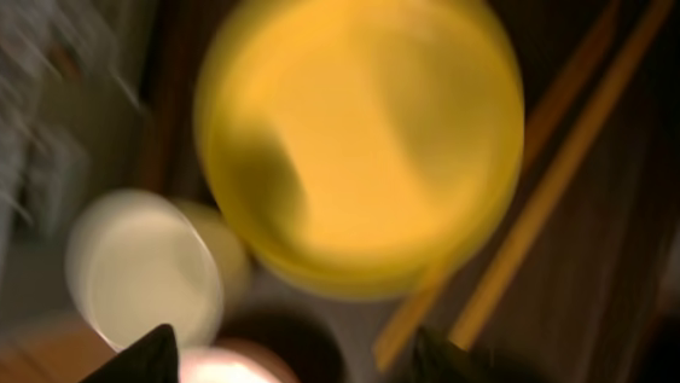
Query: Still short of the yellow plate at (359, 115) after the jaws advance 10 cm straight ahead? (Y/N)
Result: Y
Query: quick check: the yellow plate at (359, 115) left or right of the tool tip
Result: From what I can see, right.
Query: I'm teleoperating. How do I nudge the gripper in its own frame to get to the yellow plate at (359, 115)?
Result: Go 4.2 cm right, 2.6 cm up and 17.8 cm forward.
